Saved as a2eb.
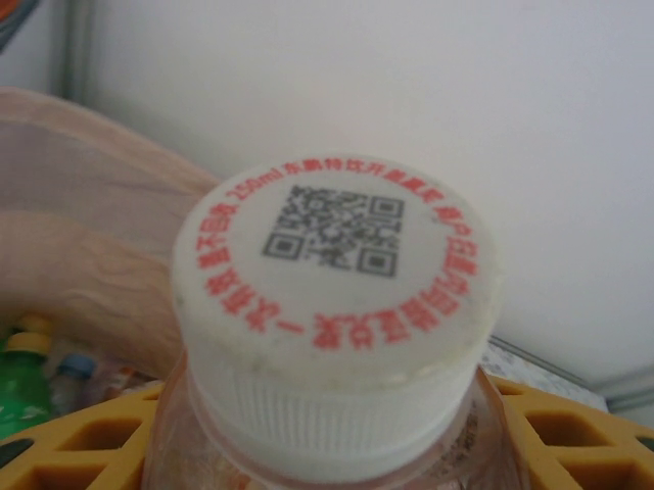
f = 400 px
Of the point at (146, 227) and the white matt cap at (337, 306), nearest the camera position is the white matt cap at (337, 306).
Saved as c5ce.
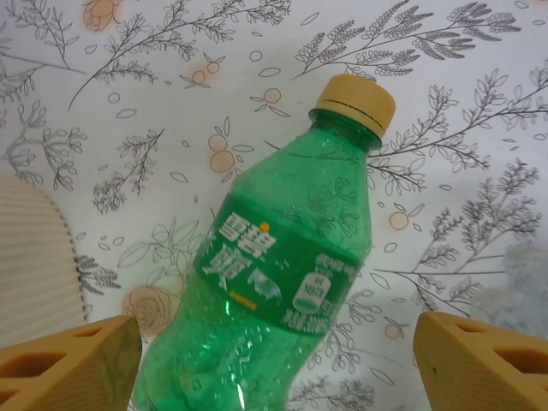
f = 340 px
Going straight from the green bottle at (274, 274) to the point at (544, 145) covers 6 inches.
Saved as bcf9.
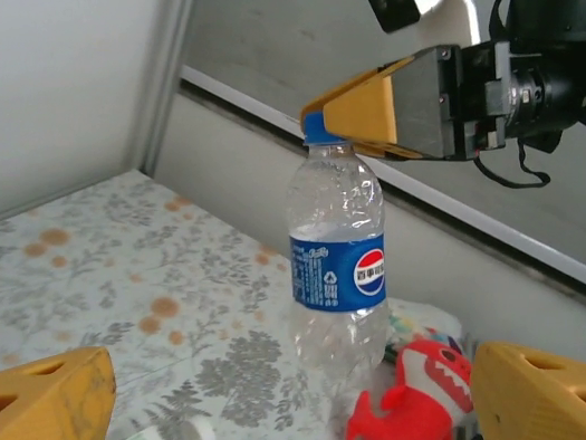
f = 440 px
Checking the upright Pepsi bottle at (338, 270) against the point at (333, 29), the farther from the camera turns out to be the point at (333, 29).
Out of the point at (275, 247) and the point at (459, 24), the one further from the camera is the point at (275, 247).
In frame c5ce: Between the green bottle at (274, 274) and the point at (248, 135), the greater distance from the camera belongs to the point at (248, 135).
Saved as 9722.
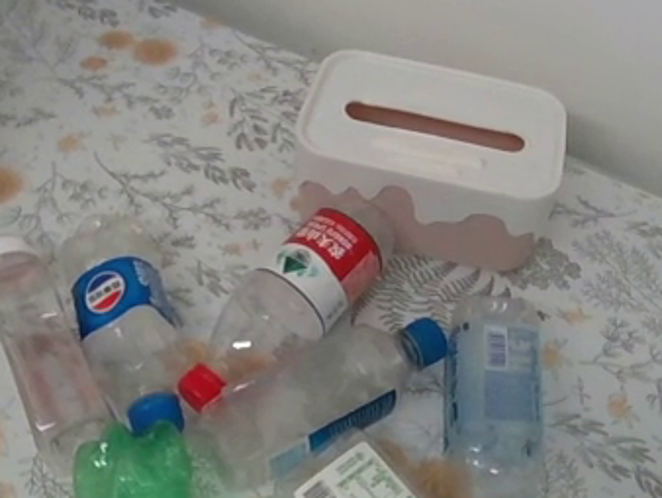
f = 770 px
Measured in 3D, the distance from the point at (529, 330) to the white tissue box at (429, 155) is 6 inches.
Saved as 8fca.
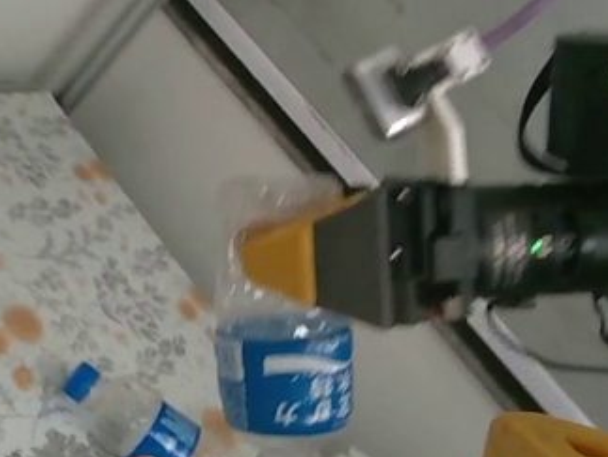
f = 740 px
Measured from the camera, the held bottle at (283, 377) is 14 inches away.
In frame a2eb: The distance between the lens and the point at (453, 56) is 18 inches.
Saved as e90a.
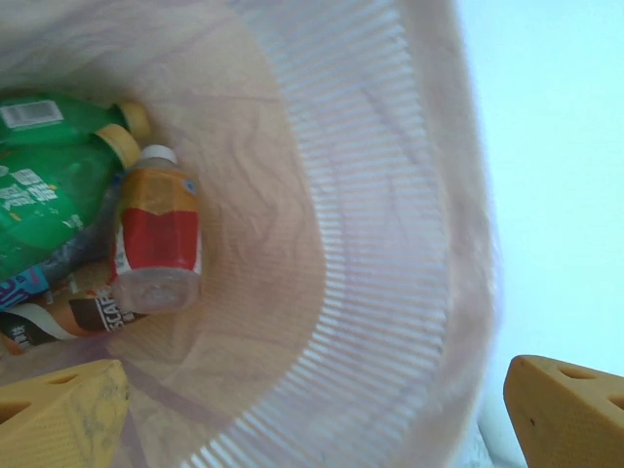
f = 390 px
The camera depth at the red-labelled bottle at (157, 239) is 10 inches.
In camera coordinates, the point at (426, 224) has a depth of 7 inches.
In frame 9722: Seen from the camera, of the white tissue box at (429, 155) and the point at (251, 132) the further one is the point at (251, 132).
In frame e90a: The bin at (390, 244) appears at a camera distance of 8 inches.
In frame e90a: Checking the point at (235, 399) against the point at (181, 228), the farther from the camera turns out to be the point at (181, 228).
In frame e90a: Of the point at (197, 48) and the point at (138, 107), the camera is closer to the point at (197, 48).
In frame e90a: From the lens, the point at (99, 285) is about 11 inches away.
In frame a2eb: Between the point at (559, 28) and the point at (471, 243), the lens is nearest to the point at (471, 243).
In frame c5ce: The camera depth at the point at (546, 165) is 6 inches.
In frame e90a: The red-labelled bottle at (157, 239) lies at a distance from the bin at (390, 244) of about 6 inches.
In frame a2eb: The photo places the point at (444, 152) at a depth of 22 inches.
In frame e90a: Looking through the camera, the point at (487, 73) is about 17 inches away.
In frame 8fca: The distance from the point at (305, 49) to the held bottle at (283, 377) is 24 inches.
